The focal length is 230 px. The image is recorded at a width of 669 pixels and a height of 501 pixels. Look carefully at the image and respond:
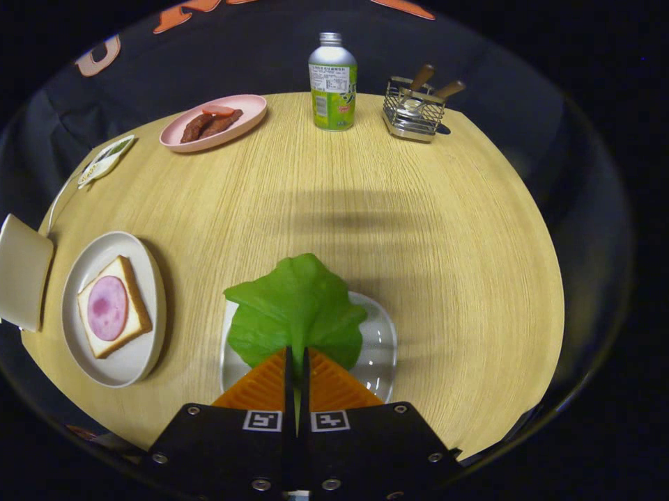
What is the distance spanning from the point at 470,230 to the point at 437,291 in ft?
0.311

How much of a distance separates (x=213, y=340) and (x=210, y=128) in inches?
13.96

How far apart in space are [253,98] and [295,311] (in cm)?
44.3

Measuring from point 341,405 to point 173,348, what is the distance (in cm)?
17.3

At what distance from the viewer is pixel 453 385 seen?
150 millimetres

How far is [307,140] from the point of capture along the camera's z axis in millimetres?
283

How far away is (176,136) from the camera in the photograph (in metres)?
0.294

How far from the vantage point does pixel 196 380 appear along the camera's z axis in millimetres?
143

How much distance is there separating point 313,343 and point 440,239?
167 mm

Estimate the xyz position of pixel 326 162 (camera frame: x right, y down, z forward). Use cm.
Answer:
(-0.6, -12.4, 26.1)

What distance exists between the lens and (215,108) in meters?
0.286

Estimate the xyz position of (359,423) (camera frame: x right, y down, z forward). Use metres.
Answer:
(0.013, 0.070, 0.059)

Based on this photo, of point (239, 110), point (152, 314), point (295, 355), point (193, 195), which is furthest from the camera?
point (239, 110)

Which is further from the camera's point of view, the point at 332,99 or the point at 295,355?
the point at 332,99

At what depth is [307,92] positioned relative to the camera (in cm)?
39.7

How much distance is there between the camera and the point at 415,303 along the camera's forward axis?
0.186m

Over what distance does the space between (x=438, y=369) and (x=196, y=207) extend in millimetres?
318

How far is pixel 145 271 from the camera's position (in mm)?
173

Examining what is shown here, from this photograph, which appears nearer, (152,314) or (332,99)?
(152,314)

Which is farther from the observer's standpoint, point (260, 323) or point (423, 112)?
point (423, 112)

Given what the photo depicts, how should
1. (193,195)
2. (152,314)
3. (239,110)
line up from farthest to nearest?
1. (239,110)
2. (193,195)
3. (152,314)

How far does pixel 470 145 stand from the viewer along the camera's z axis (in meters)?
0.312

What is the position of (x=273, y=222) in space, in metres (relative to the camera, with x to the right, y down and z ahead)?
(-0.060, -0.033, 0.219)
